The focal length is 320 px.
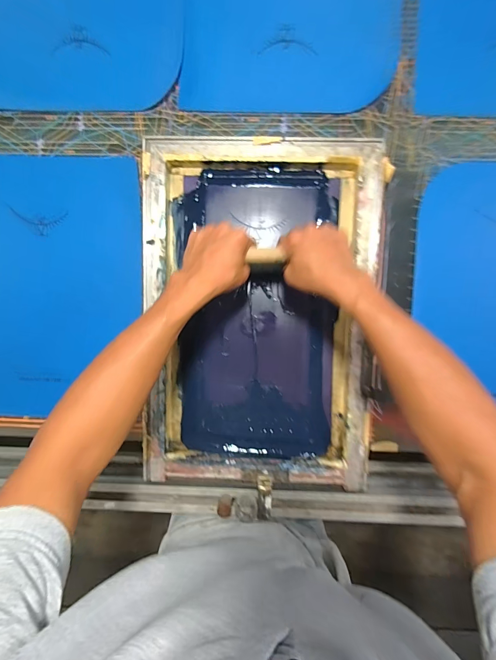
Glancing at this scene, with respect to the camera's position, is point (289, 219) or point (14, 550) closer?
point (14, 550)

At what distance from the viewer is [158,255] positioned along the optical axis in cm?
54.1

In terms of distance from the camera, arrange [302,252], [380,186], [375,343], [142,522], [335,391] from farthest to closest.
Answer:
[142,522] → [335,391] → [380,186] → [302,252] → [375,343]

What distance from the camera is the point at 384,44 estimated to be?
1.677ft

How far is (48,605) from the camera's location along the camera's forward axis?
22.5 centimetres

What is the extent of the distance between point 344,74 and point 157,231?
397mm

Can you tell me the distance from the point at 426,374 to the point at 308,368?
273mm

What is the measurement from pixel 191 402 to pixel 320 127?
1.707 ft

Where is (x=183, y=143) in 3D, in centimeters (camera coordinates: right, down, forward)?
(-10.6, -30.5, 52.7)

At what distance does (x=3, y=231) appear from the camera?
562mm

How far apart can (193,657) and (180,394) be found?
0.394 m

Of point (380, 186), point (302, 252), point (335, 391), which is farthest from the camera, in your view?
point (335, 391)

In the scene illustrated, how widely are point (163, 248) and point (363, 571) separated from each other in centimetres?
148.2

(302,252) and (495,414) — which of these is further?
(302,252)

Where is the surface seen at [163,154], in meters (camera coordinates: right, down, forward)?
(-0.138, -0.285, 0.523)

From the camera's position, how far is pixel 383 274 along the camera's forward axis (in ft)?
1.812

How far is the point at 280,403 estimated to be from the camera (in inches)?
23.00

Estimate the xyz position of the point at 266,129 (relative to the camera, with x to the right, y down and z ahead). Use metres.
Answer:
(0.032, -0.338, 0.543)

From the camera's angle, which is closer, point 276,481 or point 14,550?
point 14,550

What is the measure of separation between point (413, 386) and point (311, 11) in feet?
2.004

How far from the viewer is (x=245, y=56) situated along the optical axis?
528 millimetres

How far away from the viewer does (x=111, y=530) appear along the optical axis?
1.298 metres

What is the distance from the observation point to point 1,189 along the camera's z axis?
1.806ft
